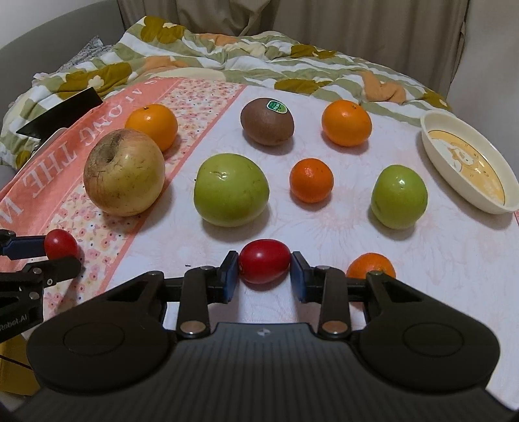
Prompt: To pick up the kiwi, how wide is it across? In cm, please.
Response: About 5.0 cm.

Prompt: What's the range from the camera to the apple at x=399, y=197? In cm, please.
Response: About 16.7 cm.

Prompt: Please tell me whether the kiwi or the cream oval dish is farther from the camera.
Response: The cream oval dish.

